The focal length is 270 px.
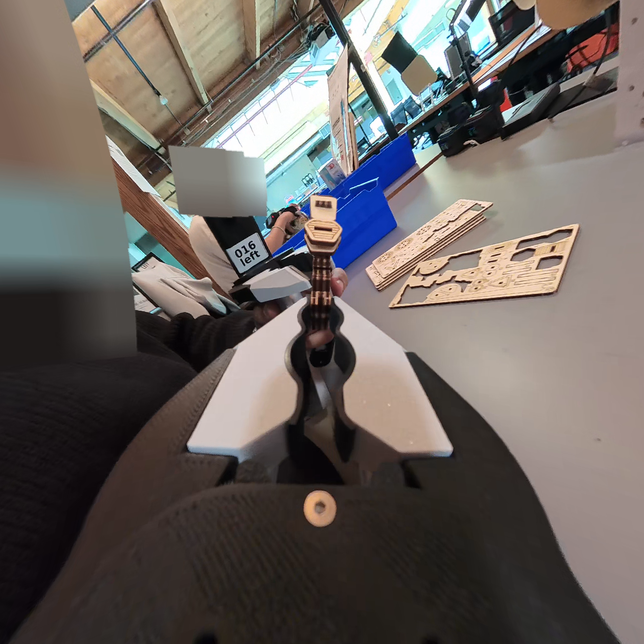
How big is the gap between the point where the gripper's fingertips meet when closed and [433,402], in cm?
9.1

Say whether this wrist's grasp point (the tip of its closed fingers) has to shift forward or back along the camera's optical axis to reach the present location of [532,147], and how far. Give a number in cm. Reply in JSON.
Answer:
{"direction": "forward", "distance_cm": 27.5}

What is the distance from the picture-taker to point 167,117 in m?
4.812

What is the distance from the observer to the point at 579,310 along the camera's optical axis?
182mm

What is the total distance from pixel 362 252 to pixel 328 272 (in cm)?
46.6

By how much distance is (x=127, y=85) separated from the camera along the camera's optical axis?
3.718m

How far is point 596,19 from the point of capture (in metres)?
1.300

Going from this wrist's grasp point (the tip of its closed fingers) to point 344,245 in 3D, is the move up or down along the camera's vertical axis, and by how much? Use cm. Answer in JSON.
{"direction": "up", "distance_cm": 14.4}

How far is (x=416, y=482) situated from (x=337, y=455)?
17.7 centimetres

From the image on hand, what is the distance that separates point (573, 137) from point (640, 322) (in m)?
0.368

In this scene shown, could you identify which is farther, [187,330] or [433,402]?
[187,330]

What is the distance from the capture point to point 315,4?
4.695 meters

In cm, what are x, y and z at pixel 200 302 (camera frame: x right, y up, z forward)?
(-55.0, 9.1, 122.6)

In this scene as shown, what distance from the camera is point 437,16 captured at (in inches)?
190.84

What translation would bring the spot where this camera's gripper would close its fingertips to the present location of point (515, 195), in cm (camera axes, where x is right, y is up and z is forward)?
(25.2, 15.1, 19.9)

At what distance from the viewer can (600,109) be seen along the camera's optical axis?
37.7cm

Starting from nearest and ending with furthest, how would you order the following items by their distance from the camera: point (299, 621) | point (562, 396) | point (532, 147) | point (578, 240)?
point (299, 621)
point (562, 396)
point (578, 240)
point (532, 147)

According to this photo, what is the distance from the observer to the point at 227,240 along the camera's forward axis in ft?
0.904

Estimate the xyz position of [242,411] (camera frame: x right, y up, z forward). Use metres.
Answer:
(-0.021, -0.024, 0.073)

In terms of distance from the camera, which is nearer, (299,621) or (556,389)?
(299,621)

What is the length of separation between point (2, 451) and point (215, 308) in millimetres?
1188

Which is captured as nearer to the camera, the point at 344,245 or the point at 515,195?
the point at 515,195

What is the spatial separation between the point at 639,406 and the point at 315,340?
0.204m

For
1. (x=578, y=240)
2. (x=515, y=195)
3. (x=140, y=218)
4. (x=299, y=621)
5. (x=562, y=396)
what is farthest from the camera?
(x=140, y=218)

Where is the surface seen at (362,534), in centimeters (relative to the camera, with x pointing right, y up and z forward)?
(0.7, -3.7, 4.7)

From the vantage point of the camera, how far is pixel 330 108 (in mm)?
1307

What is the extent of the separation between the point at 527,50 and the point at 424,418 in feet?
7.777
